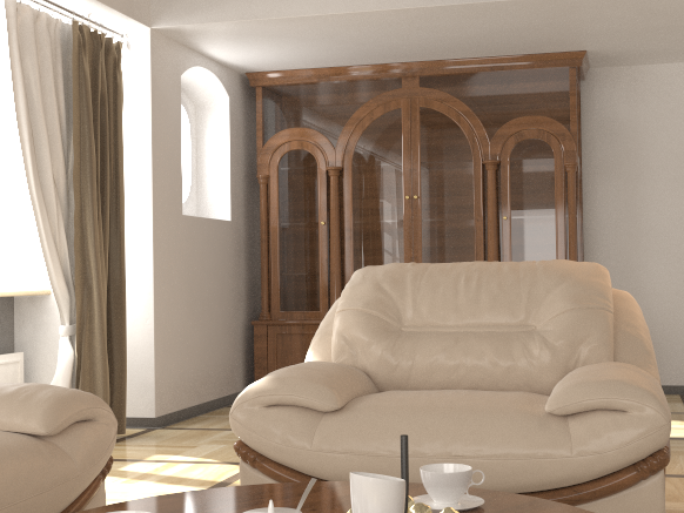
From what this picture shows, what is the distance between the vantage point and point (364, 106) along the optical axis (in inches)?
282

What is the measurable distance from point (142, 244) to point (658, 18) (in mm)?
3228

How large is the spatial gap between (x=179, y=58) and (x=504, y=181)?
226 cm

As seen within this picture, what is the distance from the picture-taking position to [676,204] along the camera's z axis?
7.15 m

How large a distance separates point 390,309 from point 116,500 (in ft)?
4.39

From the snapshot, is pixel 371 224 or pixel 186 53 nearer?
pixel 186 53

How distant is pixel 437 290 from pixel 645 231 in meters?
3.97

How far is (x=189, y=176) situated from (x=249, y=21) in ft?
5.00

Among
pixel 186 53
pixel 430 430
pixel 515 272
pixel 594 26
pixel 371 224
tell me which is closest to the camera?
pixel 430 430

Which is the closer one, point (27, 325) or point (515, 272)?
point (515, 272)

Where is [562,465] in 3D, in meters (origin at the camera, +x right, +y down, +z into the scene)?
(0.61, 0.58, 2.88)

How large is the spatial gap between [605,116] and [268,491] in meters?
5.65

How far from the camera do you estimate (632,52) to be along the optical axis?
22.3 feet

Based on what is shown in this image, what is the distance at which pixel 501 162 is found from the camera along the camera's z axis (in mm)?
6918

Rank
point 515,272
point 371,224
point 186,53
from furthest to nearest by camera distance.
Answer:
point 371,224 > point 186,53 > point 515,272

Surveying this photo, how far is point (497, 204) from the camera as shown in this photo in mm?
6987

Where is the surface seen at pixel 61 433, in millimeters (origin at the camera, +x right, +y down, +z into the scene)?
(-748, 474, 2811)

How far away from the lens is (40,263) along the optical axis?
6.09 metres

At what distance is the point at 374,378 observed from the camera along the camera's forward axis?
3.59 meters

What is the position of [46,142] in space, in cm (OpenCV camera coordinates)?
(-147, -57, 522)

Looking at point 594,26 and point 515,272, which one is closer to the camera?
point 515,272

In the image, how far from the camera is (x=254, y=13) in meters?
5.87

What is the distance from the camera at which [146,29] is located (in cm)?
604
